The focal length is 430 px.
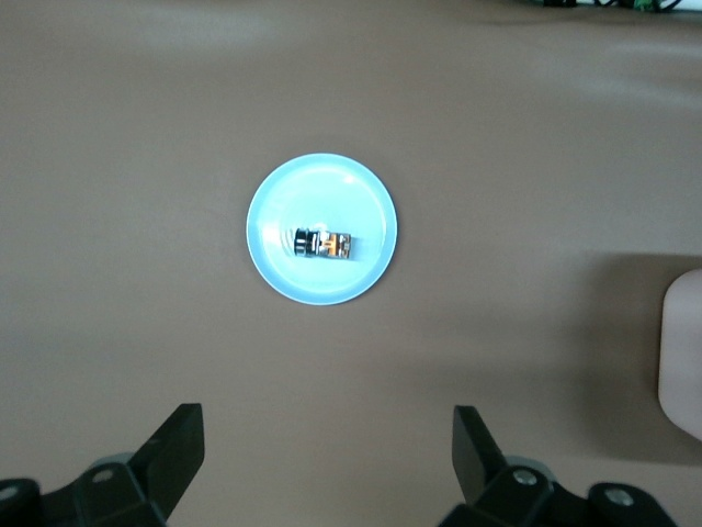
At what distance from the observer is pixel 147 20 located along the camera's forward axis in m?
0.552

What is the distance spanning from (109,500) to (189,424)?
0.044 m

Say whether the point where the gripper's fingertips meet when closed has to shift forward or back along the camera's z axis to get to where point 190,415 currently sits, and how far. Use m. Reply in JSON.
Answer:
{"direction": "back", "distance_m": 0.025}

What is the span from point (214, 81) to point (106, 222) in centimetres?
23.0

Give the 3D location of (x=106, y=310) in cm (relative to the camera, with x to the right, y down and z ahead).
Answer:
(-32.3, 5.5, 55.0)

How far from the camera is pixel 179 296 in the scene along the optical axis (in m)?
0.547

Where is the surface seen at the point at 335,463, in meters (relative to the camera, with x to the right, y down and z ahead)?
(-0.025, 0.248, 0.537)

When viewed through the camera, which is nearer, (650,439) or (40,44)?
(650,439)

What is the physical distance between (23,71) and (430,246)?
1.905ft

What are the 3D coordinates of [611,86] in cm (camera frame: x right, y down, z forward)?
(32.2, -22.8, 52.7)

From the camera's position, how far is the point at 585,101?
0.528 meters

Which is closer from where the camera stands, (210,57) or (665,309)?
(665,309)

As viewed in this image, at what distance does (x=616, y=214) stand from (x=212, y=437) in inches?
22.97

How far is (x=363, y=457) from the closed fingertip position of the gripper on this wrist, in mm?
411

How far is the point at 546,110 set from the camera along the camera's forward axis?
0.530 metres

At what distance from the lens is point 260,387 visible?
541 mm

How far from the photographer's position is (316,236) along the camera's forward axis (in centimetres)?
51.0

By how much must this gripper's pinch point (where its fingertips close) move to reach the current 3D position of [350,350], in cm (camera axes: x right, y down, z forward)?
(0.5, 4.2, 37.3)

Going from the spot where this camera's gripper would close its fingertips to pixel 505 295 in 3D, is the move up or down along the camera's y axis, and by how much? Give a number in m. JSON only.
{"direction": "up", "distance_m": 0.028}

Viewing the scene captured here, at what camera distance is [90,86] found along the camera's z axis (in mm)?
554

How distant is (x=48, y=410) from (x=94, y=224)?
250mm

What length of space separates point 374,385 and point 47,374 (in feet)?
1.403

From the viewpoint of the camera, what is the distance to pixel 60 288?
55.2cm

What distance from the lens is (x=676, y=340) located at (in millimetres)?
482
